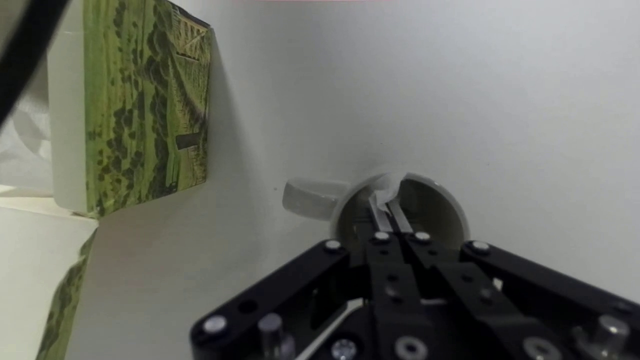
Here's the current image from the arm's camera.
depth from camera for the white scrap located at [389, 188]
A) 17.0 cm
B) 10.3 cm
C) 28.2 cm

A)

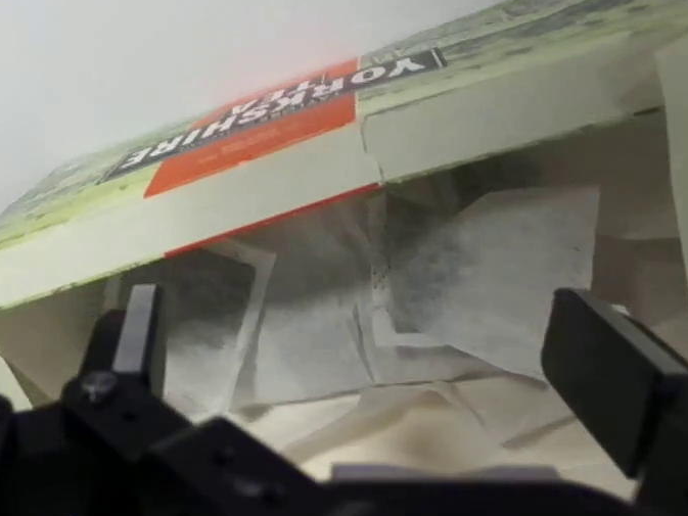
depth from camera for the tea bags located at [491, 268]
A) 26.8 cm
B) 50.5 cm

A)

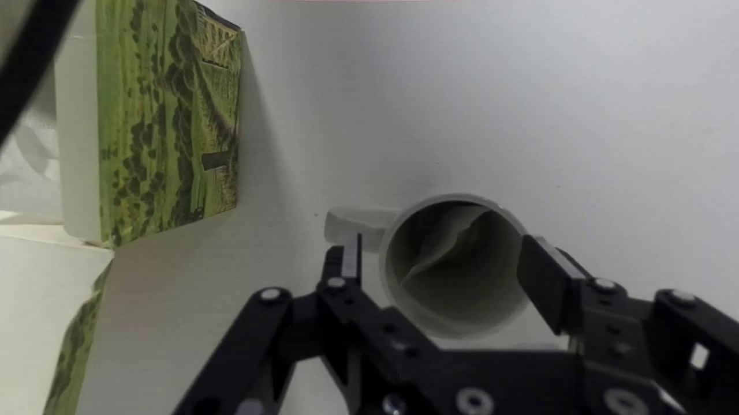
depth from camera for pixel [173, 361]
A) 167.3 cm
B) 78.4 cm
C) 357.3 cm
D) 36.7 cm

D)

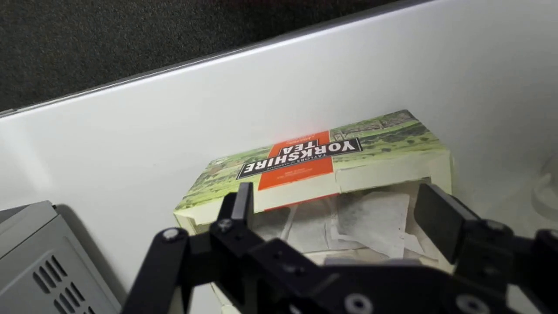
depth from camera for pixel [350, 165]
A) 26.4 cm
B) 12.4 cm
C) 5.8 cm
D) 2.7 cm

A)

